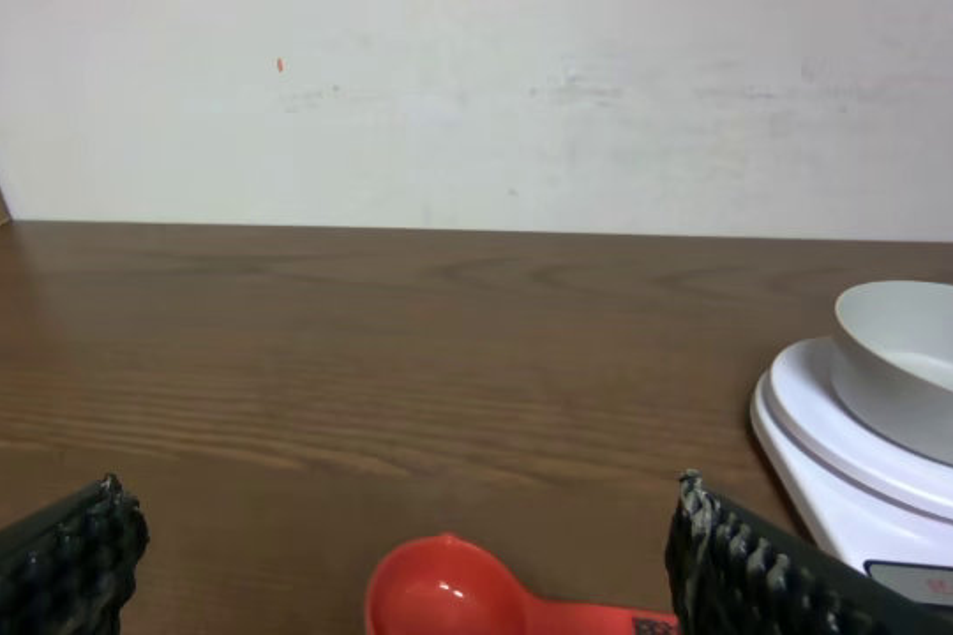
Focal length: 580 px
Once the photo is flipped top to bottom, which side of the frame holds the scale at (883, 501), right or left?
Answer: right
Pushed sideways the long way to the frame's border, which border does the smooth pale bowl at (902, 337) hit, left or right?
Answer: left
